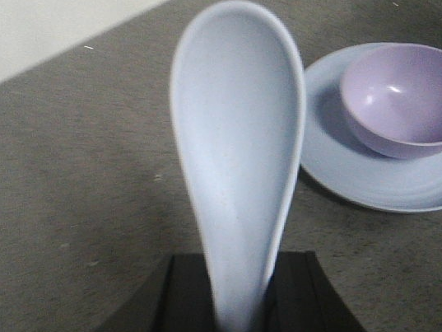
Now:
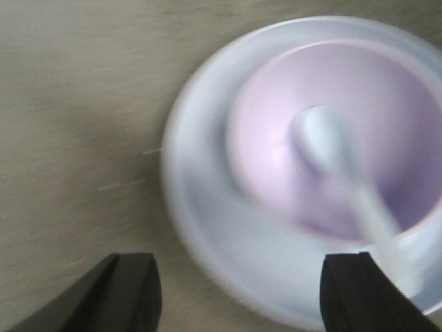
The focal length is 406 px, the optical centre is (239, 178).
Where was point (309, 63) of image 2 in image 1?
[385, 58]
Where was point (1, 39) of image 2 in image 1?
[180, 20]
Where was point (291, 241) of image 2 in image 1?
[342, 167]
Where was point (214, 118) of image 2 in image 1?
[310, 84]
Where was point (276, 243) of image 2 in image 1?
[331, 165]
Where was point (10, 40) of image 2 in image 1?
[185, 22]
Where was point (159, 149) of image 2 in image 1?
hidden
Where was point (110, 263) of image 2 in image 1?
on the gripper
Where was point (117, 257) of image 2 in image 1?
on the gripper
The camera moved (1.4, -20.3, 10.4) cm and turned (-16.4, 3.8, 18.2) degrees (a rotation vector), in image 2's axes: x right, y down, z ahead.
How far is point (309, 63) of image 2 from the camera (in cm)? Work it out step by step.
Same point in image 1: (385, 58)
Lens distortion: small
Corrected for the turn = (385, 58) rotated by (16.4, -3.8, -18.2) degrees = (305, -122)
Disparity in y = -122 - 63 = -185 px
Pixels from centre = -122 - 178 = -300 px
Depth = (focal length · move down - pixels from centre · move ahead) / disparity = (406 · (-20.3) - (-300) · 10.4) / (-185) = (-8241.8 - (-3120)) / (-185) = -5121.8 / (-185) = 27.7 cm
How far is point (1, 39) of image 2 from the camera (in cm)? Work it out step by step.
Same point in image 1: (180, 20)
Lens distortion: small
Corrected for the turn = (180, 20) rotated by (16.4, -3.8, -18.2) degrees = (64, -99)
Disparity in y = -99 - 39 = -138 px
Pixels from centre = -99 - 178 = -277 px
Depth = (focal length · move down - pixels from centre · move ahead) / disparity = (406 · (-20.3) - (-277) · 10.4) / (-138) = (-8241.8 - (-2880.8)) / (-138) = -5361 / (-138) = 38.8 cm
